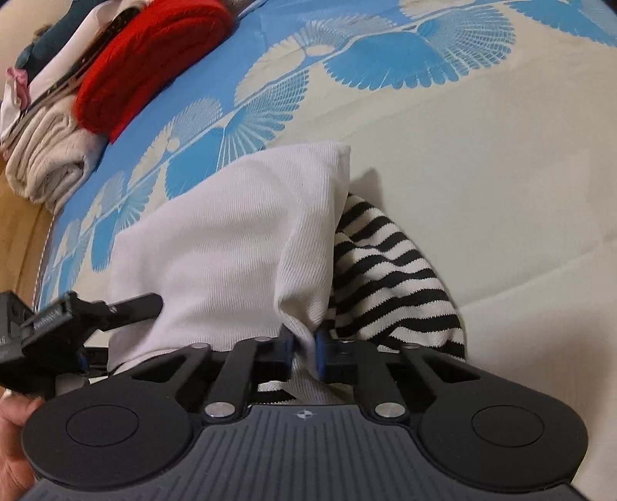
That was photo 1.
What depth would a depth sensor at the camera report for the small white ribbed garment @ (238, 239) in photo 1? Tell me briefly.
161 mm.
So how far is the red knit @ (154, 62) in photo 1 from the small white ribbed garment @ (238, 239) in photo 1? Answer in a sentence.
It's about 794 mm.
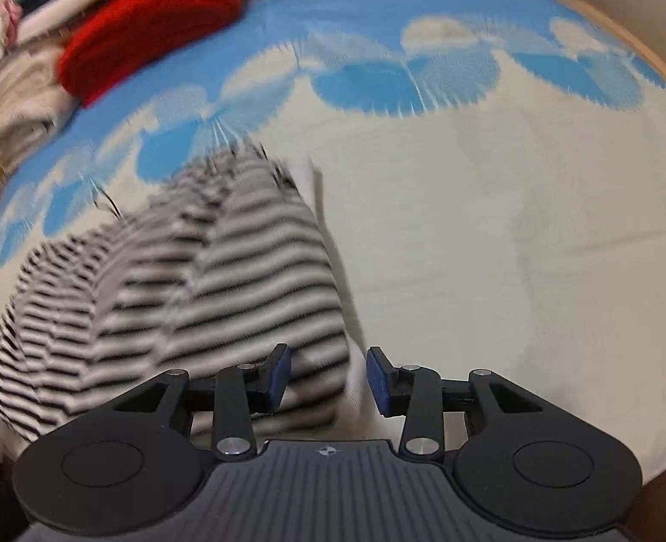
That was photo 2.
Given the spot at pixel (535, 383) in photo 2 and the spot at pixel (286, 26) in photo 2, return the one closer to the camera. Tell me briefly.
The spot at pixel (535, 383) in photo 2, it seems.
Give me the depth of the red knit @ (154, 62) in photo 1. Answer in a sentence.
I'd say 585 mm.
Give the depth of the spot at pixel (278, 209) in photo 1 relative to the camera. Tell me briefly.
Estimated at 153 mm.
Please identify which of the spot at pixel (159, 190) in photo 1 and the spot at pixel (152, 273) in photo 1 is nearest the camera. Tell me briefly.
The spot at pixel (152, 273) in photo 1.
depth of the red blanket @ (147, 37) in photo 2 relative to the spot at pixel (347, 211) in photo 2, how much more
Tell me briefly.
Looks like 305 mm.
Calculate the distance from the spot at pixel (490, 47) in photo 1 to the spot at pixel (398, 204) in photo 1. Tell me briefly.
228 mm or so.
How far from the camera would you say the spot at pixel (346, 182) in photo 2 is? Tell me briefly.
288 mm or so.
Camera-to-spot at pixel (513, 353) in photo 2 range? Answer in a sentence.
It's 188 mm away.
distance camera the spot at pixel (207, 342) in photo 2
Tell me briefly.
161 mm or so.
